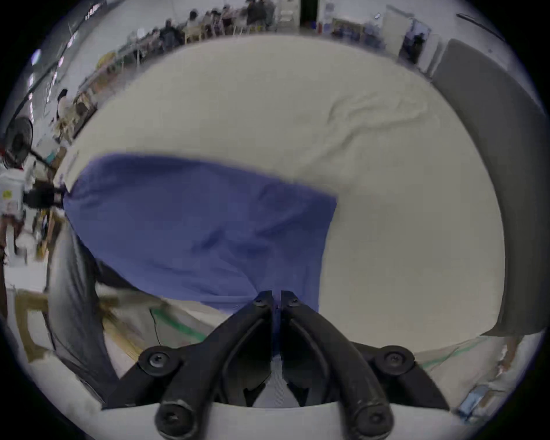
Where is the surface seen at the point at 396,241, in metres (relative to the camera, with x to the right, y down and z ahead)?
(0.181, 0.032, 0.201)

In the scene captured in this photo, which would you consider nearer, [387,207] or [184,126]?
[387,207]

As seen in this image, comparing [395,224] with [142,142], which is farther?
[142,142]

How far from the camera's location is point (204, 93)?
0.319m

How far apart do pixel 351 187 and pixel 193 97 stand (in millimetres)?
432

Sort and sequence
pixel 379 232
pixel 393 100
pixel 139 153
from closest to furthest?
pixel 379 232 → pixel 139 153 → pixel 393 100

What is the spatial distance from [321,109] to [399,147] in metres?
0.177

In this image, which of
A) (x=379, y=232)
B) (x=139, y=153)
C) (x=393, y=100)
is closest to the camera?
(x=379, y=232)

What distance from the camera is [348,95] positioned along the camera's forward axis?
30.8 centimetres

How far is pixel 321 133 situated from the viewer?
25.2 centimetres

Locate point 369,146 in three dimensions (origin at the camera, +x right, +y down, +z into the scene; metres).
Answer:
(0.170, -0.132, 0.245)

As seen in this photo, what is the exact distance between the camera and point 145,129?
0.282m

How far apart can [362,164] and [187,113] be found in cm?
37.4

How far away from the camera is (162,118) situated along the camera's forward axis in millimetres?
292

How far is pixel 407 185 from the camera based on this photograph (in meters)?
0.219

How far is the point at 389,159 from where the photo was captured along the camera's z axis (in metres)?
0.236

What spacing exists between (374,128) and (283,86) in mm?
234

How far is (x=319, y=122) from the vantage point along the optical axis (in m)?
0.262

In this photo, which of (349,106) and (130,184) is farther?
(349,106)

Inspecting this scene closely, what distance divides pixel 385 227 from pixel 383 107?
1.102ft

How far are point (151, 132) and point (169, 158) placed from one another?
0.140 meters

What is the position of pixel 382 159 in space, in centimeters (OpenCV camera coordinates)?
(18.6, -10.5, 23.5)

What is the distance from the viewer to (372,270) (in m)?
0.220
